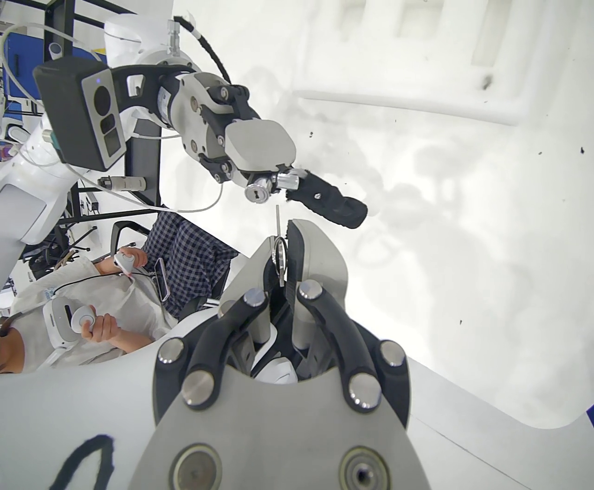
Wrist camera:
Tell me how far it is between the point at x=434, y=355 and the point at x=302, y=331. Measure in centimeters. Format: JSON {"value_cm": 38.6}
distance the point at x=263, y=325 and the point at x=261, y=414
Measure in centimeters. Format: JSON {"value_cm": 3.2}
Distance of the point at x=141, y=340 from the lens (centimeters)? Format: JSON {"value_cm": 68.5}
